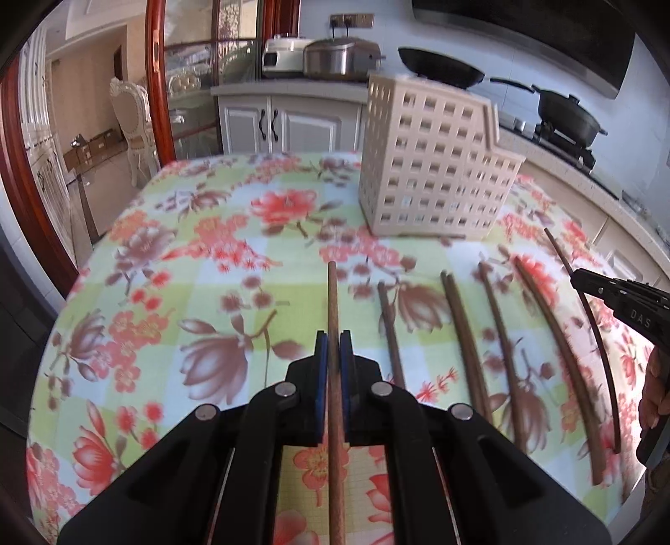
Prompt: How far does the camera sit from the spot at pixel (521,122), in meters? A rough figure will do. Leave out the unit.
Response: 0.45

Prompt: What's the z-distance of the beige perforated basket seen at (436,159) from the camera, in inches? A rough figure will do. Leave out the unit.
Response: 7

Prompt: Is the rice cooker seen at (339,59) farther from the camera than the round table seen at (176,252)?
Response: yes

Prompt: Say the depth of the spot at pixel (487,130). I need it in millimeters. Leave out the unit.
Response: 162

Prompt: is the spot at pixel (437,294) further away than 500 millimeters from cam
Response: no

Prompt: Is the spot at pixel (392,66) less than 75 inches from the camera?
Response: yes

